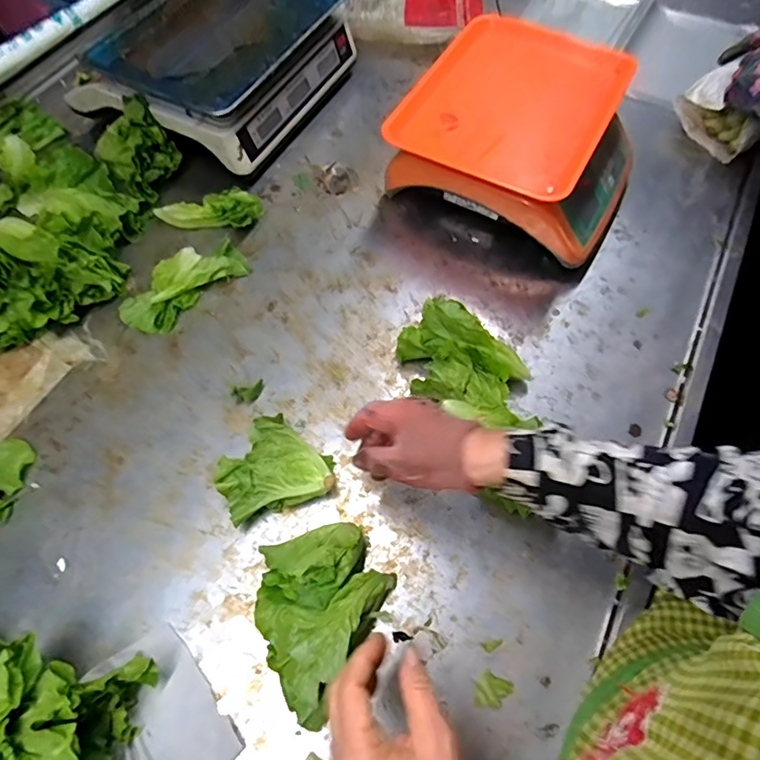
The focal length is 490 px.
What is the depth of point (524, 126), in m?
0.58
